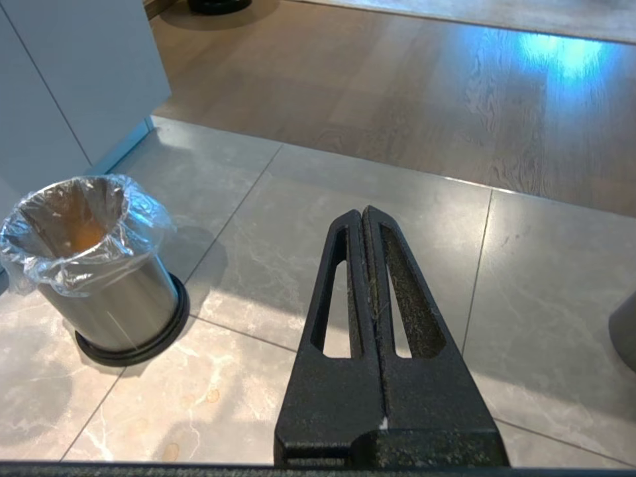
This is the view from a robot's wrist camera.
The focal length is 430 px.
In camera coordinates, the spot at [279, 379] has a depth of 0.768 meters.
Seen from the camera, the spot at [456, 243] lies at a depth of 0.949 meters.
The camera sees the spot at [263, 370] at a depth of 0.781 meters.
